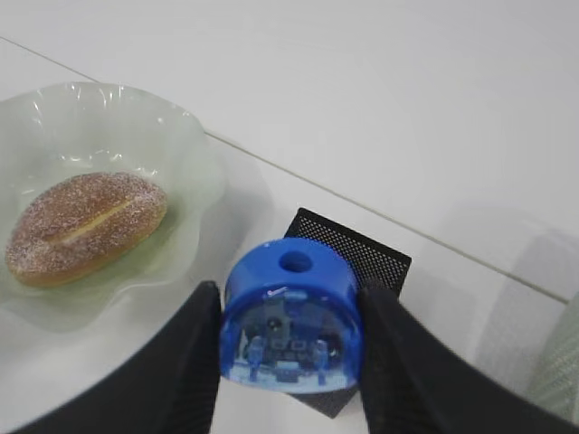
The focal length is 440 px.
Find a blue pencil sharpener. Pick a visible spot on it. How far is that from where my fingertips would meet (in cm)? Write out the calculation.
Where the fingertips would meet: pixel (286, 292), depth ≈ 12.1 cm
Blue pencil sharpener: pixel (290, 338), depth ≈ 10.6 cm
Forward = object depth − fingertip depth = 10.6 − 12.1 = -1.5 cm
Right of the fingertips ≈ 0.1 cm
Down from the fingertips ≈ 0.8 cm
Distance = √(forward² + right² + down²) = √((-1.5)² + 0.1² + 0.8²) = 1.7 cm
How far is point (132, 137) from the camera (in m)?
0.397
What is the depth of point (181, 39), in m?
0.524
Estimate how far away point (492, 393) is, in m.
0.069
